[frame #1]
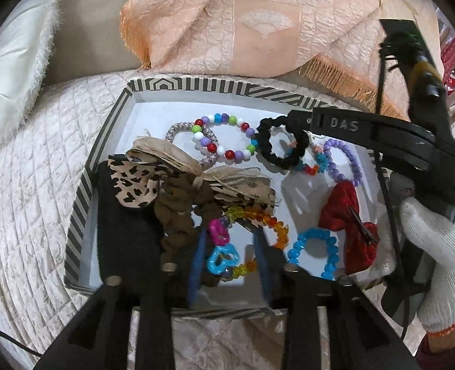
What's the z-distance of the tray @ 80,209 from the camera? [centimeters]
The range from the camera to the tray @ 80,209 is 11.4 centimetres.

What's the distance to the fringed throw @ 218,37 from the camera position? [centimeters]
Looking through the camera, the fringed throw @ 218,37 is about 21.8 centimetres away.

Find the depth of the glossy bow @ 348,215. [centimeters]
Seen from the camera, the glossy bow @ 348,215 lies at a depth of 15.8 centimetres.

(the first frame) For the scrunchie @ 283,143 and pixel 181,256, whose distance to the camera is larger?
For the scrunchie @ 283,143 versus pixel 181,256, the deeper object is the scrunchie @ 283,143.

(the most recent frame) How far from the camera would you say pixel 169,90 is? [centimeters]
In camera coordinates, pixel 169,90 has a depth of 19.8 centimetres.

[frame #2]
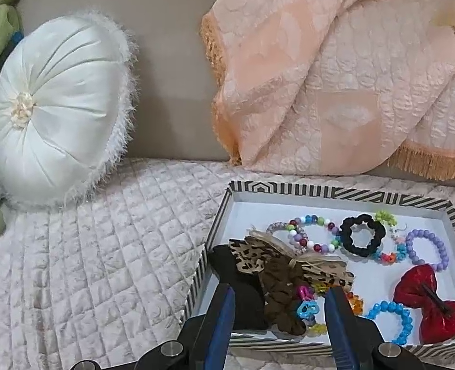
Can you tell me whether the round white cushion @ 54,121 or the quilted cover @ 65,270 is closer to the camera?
Comparing the round white cushion @ 54,121 with the quilted cover @ 65,270, the nearer to the camera is the quilted cover.

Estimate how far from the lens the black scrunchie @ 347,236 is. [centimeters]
The distance from the camera to the black scrunchie @ 347,236 is 34.0 centimetres.

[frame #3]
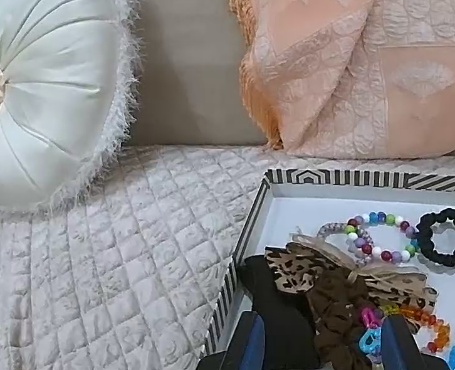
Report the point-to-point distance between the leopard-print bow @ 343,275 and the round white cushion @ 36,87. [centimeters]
The distance of the leopard-print bow @ 343,275 from the round white cushion @ 36,87 is about 43.4 centimetres.

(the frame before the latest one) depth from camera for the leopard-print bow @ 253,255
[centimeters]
Seen from the camera, the leopard-print bow @ 253,255 lies at a depth of 31.1 centimetres.

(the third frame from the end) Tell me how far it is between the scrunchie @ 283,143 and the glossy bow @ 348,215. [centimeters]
Going straight from the scrunchie @ 283,143 to the glossy bow @ 348,215 covers 10.9 centimetres.

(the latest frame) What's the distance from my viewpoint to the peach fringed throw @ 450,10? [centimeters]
Relative to the camera, the peach fringed throw @ 450,10 sits at a depth of 34.7 centimetres.

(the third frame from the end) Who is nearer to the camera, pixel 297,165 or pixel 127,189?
Out of pixel 297,165 and pixel 127,189, closest to the camera is pixel 127,189.

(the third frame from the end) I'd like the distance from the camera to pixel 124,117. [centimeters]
The distance between the lens and pixel 124,117 is 17.9 centimetres.

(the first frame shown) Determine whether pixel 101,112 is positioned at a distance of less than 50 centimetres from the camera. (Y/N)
Y

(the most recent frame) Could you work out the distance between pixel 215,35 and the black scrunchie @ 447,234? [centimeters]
The actual distance between pixel 215,35 and the black scrunchie @ 447,234 is close to 38.6 centimetres.

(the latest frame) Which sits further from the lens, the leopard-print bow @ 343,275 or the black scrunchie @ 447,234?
Between the black scrunchie @ 447,234 and the leopard-print bow @ 343,275, the one lying at greater depth is the black scrunchie.

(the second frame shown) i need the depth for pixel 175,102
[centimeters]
The depth of pixel 175,102 is 55.2 centimetres.

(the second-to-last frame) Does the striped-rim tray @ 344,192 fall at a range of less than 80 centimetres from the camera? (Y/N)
Y

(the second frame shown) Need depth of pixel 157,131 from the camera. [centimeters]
From where the picture was taken, pixel 157,131 is about 59.2 centimetres away.

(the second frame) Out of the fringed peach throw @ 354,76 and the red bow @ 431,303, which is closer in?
In the comparison between the fringed peach throw @ 354,76 and the red bow @ 431,303, the closer to the camera is the red bow.

